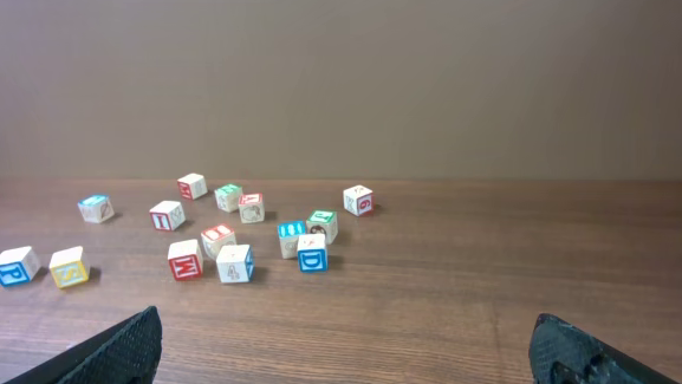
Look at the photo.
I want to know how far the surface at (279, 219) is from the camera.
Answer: Roughly 53.8 centimetres from the viewpoint.
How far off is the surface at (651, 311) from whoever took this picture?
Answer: 33.7 centimetres from the camera.
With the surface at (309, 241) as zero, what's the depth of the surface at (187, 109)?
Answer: About 21.6 centimetres.
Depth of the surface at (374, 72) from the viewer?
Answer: 56.3 centimetres from the camera.
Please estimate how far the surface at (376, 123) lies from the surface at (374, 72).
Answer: The distance is about 7.7 centimetres.
